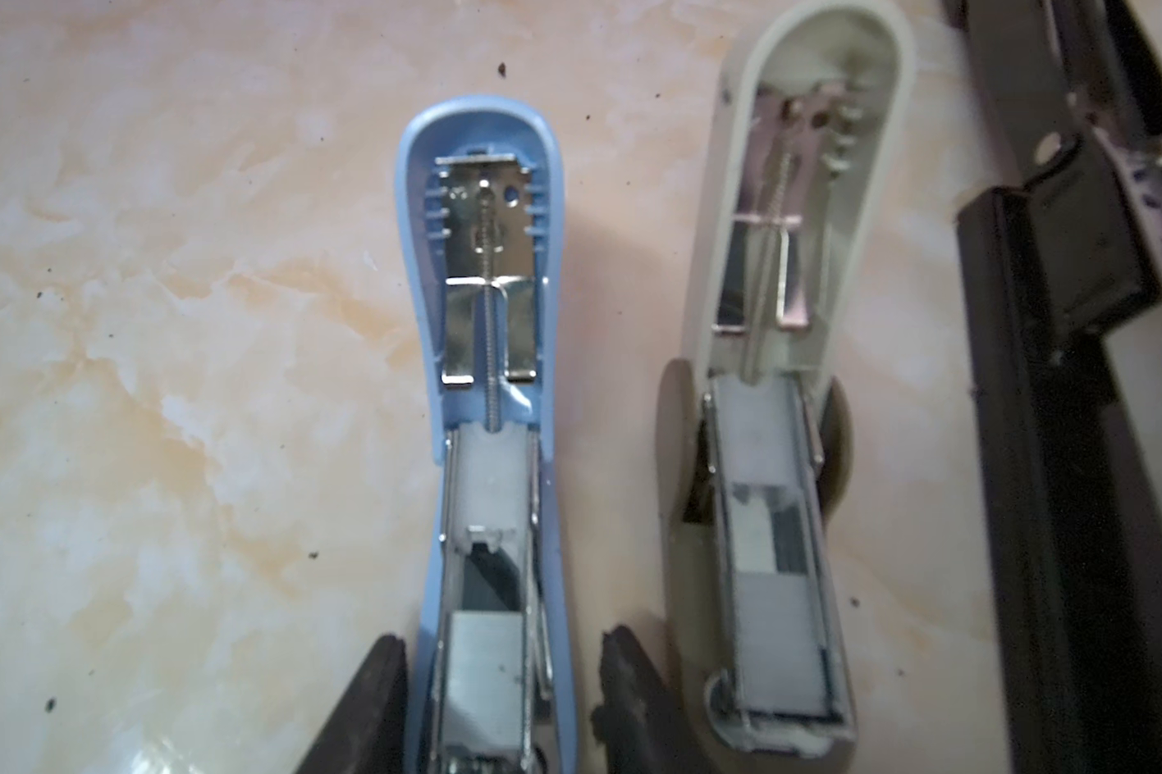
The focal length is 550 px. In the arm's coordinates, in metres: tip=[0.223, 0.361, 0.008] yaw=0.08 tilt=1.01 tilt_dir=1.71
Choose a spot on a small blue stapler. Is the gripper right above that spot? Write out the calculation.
Small blue stapler: pixel (488, 368)
Where the gripper would land: (492, 662)
Error right in the picture ≈ 0.000 m
Error up in the picture ≈ 0.043 m
Picture right, in the arm's axes = (cos(yaw), sin(yaw)) = (cos(0.08), sin(0.08)) = (0.997, 0.080)
Picture up, in the arm's axes = (-sin(yaw), cos(yaw)) = (-0.080, 0.997)
Move = error right · picture right + error up · picture up = 0.000 · (0.997, 0.080) + 0.043 · (-0.080, 0.997) = (-0.003, 0.043) m
New position = tip + move = (0.223, 0.361) + (-0.003, 0.043) = (0.220, 0.404) m
Distance to move = √((-0.003)² + 0.043²) = 0.043 m
Lined up (within 0.02 m)? 0.043 ≥ 0.02, so no
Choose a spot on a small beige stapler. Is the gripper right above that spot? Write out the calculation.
Small beige stapler: pixel (789, 281)
Where the gripper would land: (492, 662)
Error right in the picture ≈ 0.052 m
Error up in the picture ≈ 0.051 m
Picture right, in the arm's axes = (cos(yaw), sin(yaw)) = (cos(0.08), sin(0.08)) = (0.997, 0.080)
Picture up, in the arm's axes = (-sin(yaw), cos(yaw)) = (-0.080, 0.997)
Move = error right · picture right + error up · picture up = 0.052 · (0.997, 0.080) + 0.051 · (-0.080, 0.997) = (0.048, 0.055) m
New position = tip + move = (0.223, 0.361) + (0.048, 0.055) = (0.271, 0.416) m
Distance to move = √(0.048² + 0.055²) = 0.073 m
Lined up (within 0.02 m)? 0.073 ≥ 0.02, so no
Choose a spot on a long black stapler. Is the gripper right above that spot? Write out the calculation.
Long black stapler: pixel (1079, 368)
Where the gripper would land: (492, 662)
Error right in the picture ≈ 0.112 m
Error up in the picture ≈ 0.045 m
Picture right, in the arm's axes = (cos(yaw), sin(yaw)) = (cos(0.08), sin(0.08)) = (0.997, 0.080)
Picture up, in the arm's axes = (-sin(yaw), cos(yaw)) = (-0.080, 0.997)
Move = error right · picture right + error up · picture up = 0.112 · (0.997, 0.080) + 0.045 · (-0.080, 0.997) = (0.108, 0.054) m
New position = tip + move = (0.223, 0.361) + (0.108, 0.054) = (0.331, 0.415) m
Distance to move = √(0.108² + 0.054²) = 0.121 m
Lined up (within 0.02 m)? 0.121 ≥ 0.02, so no
